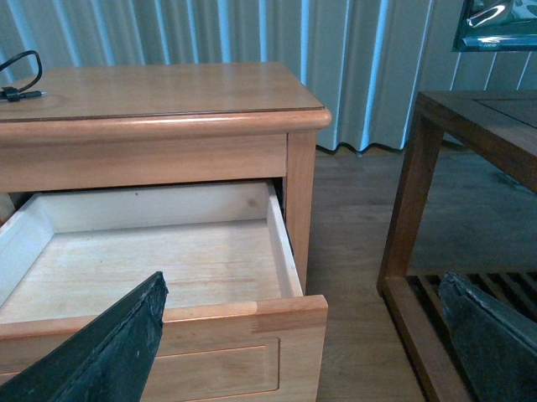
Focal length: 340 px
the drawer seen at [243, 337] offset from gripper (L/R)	left: 1.1 inches
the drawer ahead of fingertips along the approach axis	4.0 inches
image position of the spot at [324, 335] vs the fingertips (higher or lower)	lower
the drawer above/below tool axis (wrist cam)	down: 6.1 inches
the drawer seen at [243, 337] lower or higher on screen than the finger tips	lower
